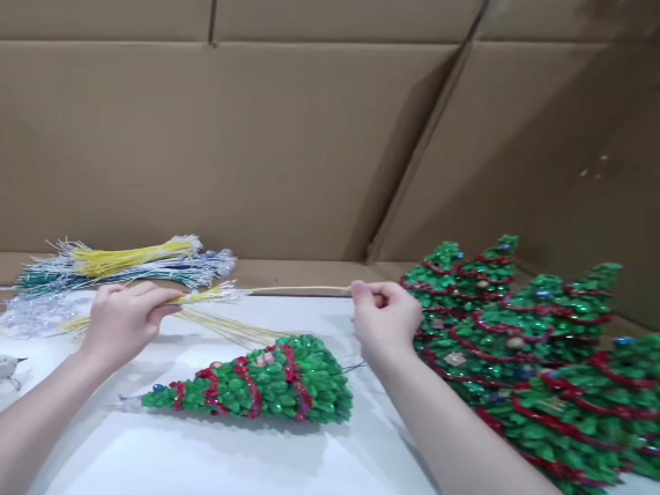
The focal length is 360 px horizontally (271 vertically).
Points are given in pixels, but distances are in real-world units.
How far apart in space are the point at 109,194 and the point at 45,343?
369mm

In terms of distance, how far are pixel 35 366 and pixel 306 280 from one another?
468mm

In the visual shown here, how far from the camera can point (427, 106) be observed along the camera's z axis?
694 mm

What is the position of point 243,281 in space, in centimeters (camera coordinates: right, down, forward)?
(-13.4, 7.3, 62.0)

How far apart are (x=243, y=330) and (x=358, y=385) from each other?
0.493ft

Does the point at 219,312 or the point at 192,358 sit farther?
the point at 219,312

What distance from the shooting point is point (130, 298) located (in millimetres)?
290

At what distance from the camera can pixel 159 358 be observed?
1.201ft

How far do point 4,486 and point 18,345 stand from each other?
23.9cm

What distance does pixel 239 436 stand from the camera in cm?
29.2

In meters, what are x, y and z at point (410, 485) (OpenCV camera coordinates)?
(0.063, 0.243, 0.306)

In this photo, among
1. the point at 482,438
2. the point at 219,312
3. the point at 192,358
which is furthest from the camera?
the point at 219,312

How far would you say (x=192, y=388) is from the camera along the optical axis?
0.28 metres

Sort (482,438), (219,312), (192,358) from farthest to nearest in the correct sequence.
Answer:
(219,312), (192,358), (482,438)

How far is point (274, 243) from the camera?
28.79 inches

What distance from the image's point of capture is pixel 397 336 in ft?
1.24

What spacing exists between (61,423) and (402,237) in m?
0.72

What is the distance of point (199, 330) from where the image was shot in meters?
0.44

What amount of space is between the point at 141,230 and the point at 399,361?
1.640 ft

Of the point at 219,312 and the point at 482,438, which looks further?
the point at 219,312

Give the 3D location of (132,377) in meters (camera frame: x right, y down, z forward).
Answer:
(-0.188, 0.179, 0.321)

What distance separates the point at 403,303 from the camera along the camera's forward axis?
41.6 centimetres
